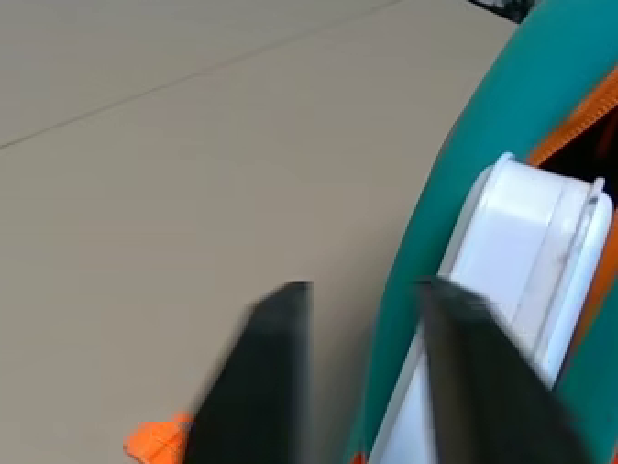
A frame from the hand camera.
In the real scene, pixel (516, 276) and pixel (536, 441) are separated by 2.9 in, point to point.
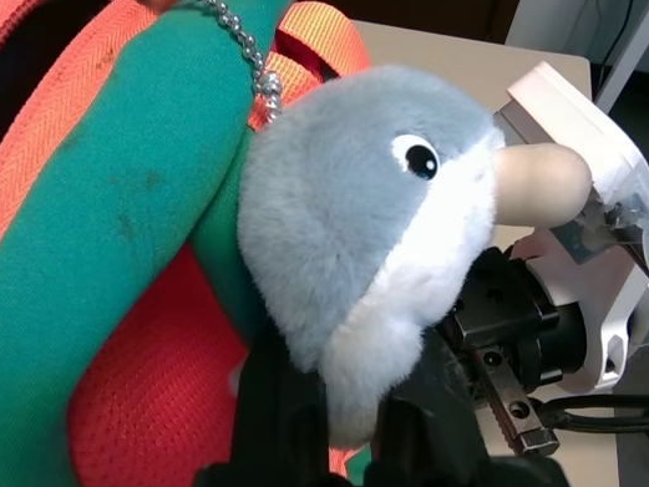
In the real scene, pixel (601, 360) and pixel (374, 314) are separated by 5.4 in, point to point.
